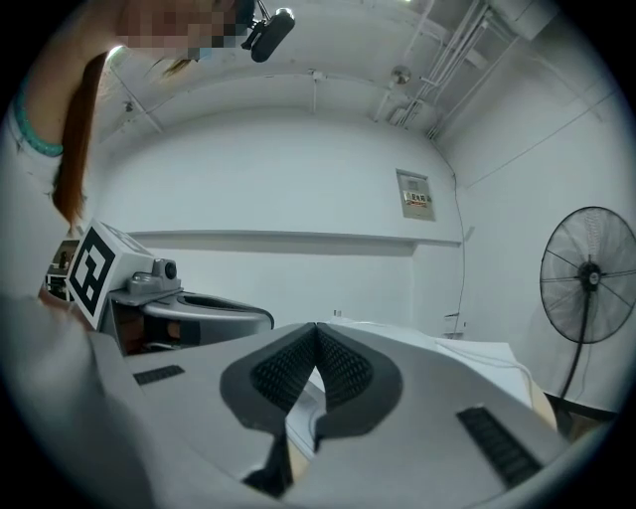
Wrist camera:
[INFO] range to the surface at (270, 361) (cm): 6.1
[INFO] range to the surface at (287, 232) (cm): 116.6
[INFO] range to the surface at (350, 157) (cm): 132.2
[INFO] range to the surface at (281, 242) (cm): 124.8
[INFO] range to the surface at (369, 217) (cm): 123.7
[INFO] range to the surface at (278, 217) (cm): 115.5
